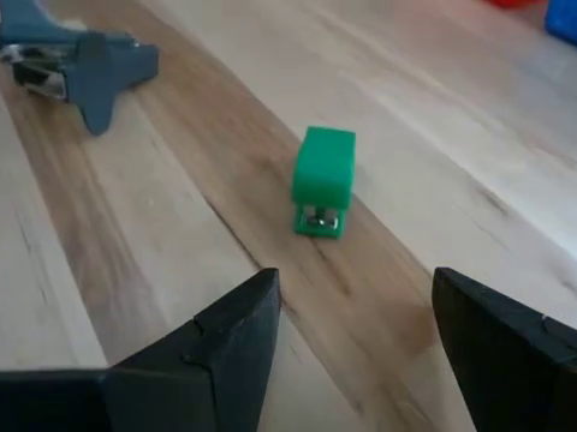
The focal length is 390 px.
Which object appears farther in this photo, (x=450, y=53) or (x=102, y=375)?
(x=450, y=53)

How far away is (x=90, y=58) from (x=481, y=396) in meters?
0.16

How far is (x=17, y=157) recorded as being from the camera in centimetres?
14.5

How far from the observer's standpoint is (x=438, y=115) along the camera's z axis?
0.527 ft

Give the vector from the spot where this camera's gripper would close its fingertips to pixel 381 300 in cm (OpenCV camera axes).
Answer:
(0.6, 0.5, 0.1)

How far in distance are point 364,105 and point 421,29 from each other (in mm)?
80

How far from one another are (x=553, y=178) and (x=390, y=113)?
0.224ft

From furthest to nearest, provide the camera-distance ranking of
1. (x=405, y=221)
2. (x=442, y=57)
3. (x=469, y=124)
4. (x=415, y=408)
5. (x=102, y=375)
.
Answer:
(x=442, y=57) → (x=469, y=124) → (x=405, y=221) → (x=415, y=408) → (x=102, y=375)

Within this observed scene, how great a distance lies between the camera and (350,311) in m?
0.11

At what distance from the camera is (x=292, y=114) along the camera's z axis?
0.16 m

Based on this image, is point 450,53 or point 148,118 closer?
point 148,118

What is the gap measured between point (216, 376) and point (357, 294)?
5.7 centimetres

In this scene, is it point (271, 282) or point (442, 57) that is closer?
point (271, 282)

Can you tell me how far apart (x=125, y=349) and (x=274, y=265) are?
4.4cm

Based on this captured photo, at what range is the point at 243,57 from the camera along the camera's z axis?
0.615 feet

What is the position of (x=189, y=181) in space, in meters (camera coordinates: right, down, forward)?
(-0.034, -0.012, 0.137)

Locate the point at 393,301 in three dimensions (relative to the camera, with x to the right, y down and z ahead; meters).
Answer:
(0.030, 0.024, 0.108)

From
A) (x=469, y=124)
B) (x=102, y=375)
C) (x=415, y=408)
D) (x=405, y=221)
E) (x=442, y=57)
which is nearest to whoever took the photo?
(x=102, y=375)

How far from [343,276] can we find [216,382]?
0.06m

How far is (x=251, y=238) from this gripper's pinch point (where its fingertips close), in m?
0.04

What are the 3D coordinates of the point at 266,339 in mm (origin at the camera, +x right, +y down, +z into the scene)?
(-5, 28, 90)

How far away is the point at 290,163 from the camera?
5.62 inches

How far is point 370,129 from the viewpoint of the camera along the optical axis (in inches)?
6.10

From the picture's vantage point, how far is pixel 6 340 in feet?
0.34

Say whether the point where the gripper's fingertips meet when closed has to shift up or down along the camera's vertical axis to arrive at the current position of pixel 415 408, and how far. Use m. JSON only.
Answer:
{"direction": "down", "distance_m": 0.028}

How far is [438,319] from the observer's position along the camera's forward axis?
0.321 feet

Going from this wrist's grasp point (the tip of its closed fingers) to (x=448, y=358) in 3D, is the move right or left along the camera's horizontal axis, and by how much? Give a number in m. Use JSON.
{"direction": "right", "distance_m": 0.019}
